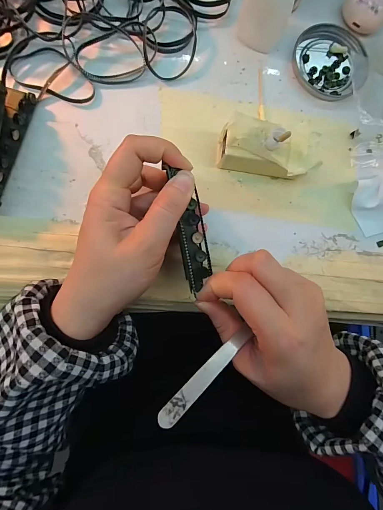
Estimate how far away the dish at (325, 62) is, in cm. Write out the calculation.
Endpoints: (330, 23), (330, 101)
Actual size ≈ 7.9 cm
Apparent size = 101 - 23 = 78 px
Focal length ≈ 280 px
Distance = focal length · actual size / apparent size = 280 · 7.9 / 78 = 28.4 cm
